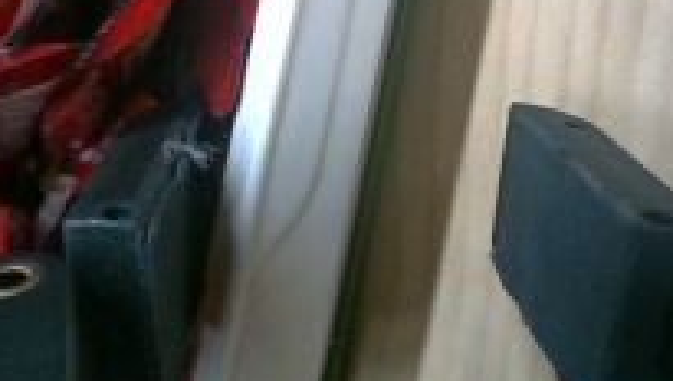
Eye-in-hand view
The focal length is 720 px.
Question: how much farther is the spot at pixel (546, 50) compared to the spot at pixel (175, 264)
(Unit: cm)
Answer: 5.9

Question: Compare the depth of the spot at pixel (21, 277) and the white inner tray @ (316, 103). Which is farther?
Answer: white inner tray @ (316, 103)

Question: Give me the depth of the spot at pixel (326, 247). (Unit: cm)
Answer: 10.1

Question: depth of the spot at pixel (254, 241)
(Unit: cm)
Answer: 8.1

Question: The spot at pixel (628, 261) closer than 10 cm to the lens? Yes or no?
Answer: yes

